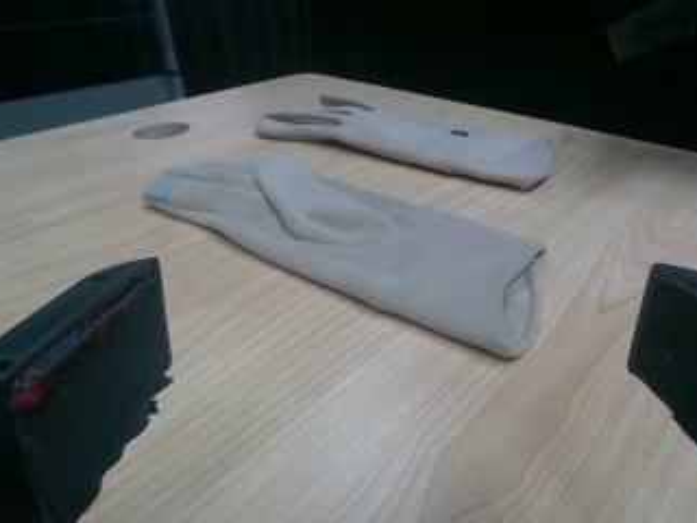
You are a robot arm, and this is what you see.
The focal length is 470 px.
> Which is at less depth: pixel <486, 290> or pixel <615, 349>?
pixel <615, 349>
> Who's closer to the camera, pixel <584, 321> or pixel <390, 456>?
pixel <390, 456>
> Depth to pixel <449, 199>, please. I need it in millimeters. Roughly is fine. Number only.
299
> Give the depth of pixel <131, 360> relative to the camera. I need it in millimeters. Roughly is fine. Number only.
80
